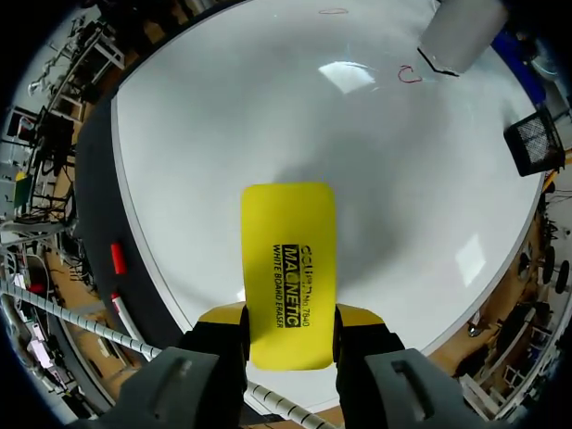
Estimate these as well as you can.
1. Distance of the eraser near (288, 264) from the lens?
3.4 inches.
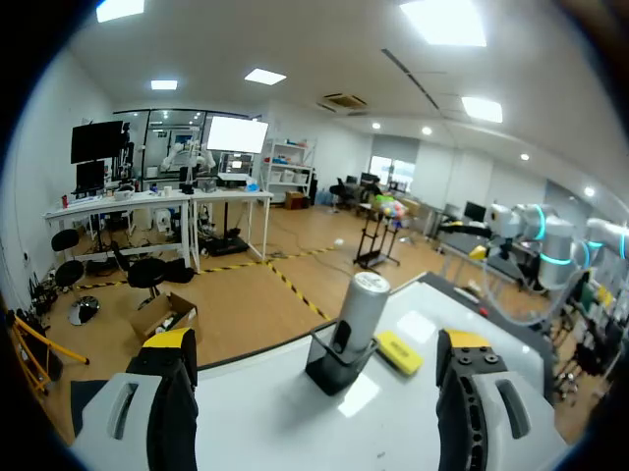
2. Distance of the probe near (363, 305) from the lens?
8.5 inches.
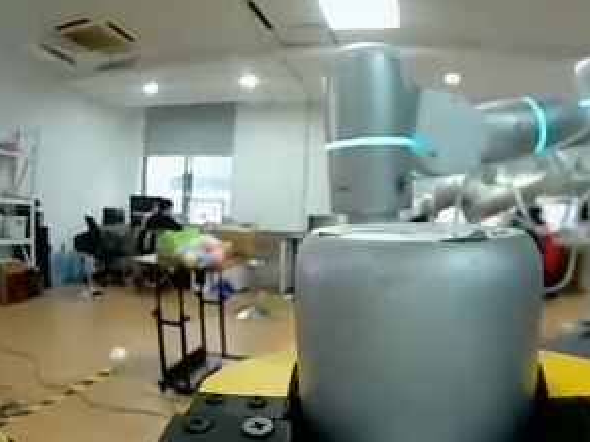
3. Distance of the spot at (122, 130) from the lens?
221.0 inches.
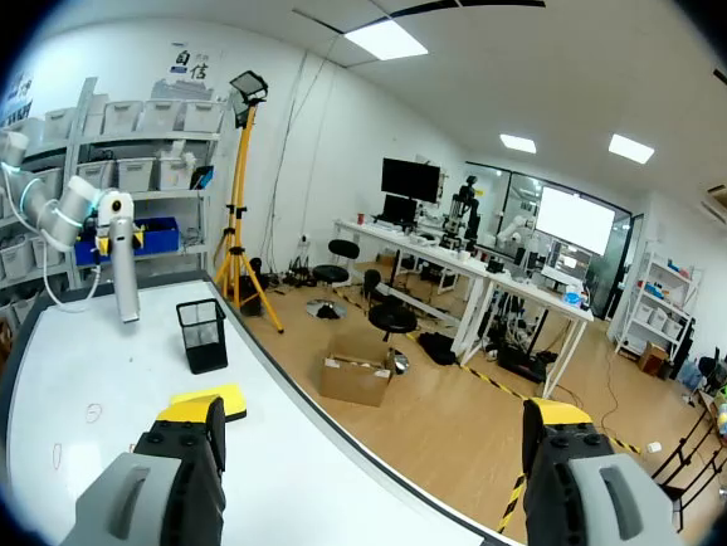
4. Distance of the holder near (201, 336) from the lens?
13.8 inches.
